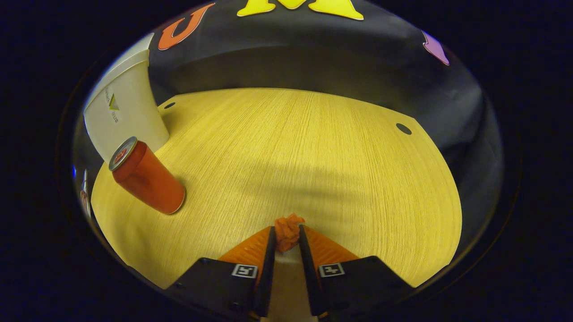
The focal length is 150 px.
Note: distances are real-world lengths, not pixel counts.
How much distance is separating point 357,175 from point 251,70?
1.516ft

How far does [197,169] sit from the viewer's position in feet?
0.641

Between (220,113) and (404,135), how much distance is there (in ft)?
1.565

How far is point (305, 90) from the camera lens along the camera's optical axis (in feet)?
1.349

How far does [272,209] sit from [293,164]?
79 mm

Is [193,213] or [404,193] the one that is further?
[404,193]

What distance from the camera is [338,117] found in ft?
0.982

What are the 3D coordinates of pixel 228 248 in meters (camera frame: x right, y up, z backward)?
(-0.067, -0.106, -0.125)

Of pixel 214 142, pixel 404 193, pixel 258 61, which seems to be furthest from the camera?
pixel 258 61

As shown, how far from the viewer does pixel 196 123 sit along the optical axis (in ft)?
0.925

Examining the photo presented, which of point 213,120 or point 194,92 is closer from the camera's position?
point 213,120

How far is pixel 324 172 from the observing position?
198 millimetres

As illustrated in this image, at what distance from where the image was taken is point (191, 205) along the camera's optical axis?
155 millimetres

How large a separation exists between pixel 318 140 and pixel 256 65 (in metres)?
0.358

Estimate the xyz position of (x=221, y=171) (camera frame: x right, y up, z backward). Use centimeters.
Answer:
(-9.8, -1.0, -19.5)

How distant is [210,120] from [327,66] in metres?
0.363

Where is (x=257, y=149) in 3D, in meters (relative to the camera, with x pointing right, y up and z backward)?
(-0.049, 0.030, -0.225)

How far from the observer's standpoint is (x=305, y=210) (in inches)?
6.35

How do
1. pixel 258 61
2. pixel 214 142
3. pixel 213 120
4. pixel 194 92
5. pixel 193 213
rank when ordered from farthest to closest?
1. pixel 194 92
2. pixel 258 61
3. pixel 213 120
4. pixel 214 142
5. pixel 193 213

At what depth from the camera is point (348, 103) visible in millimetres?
367

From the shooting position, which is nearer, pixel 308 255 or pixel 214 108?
pixel 308 255

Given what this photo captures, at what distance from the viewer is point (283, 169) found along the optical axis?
20.0 centimetres

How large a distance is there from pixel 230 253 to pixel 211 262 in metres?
0.022
